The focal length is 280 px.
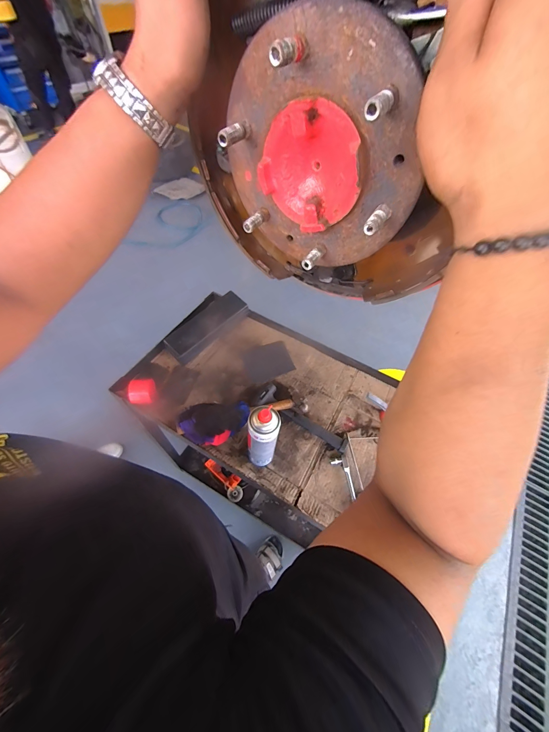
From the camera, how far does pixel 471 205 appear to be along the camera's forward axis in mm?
136

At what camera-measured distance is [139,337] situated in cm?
213.3

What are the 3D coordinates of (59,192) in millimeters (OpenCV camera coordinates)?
(-189, -153, 248)

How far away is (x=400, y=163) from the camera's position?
0.206 m

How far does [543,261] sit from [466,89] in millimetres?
81

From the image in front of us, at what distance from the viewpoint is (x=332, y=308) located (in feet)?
7.650

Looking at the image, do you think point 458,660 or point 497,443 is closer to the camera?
point 497,443

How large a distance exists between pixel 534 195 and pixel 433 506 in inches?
7.05

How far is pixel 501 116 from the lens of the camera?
11.2 centimetres

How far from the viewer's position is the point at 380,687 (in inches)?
5.47

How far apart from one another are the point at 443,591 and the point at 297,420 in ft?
1.951

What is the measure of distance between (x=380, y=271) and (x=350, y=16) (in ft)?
0.643

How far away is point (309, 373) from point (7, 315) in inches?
27.24

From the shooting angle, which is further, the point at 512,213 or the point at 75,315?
the point at 75,315

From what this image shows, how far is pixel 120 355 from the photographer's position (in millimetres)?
2026

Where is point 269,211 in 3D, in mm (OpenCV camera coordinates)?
(-5, -158, 287)

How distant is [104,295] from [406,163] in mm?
2449

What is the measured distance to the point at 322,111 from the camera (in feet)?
0.669

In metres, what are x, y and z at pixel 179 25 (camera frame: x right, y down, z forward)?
(-0.066, -0.234, 0.193)

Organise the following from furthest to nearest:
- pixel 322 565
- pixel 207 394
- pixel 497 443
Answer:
pixel 207 394 → pixel 322 565 → pixel 497 443

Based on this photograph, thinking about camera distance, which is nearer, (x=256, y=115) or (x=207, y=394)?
(x=256, y=115)

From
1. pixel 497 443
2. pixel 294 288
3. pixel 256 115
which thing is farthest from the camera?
pixel 294 288

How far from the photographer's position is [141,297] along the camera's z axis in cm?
225.7
